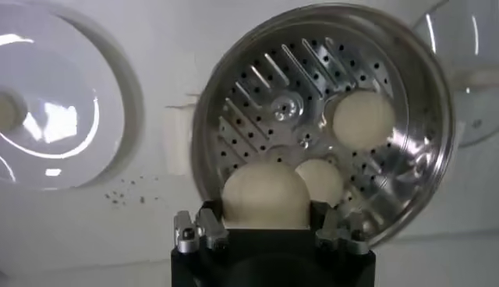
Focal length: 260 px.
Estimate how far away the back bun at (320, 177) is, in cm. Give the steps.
Actual size: about 6.8 cm
Edge pixels: (311, 159), (335, 204)
Apparent size = sqrt((335 - 311)^2 + (204 - 159)^2) = 51 px
Distance = focal length * actual size / apparent size = 260 * 6.8 / 51 = 34.7 cm
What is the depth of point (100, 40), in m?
0.440
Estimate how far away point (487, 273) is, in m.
0.521
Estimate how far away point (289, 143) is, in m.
0.360
